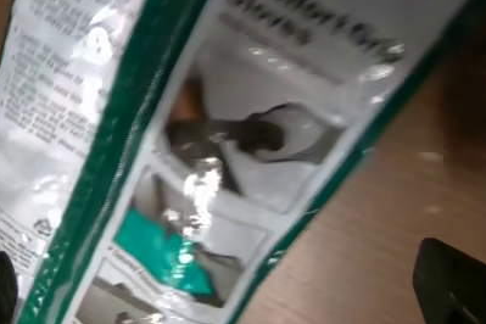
The gripper tips — how far from the package?
A) 0.277 m
B) 0.136 m
C) 0.066 m
D) 0.568 m
Answer:
C) 0.066 m
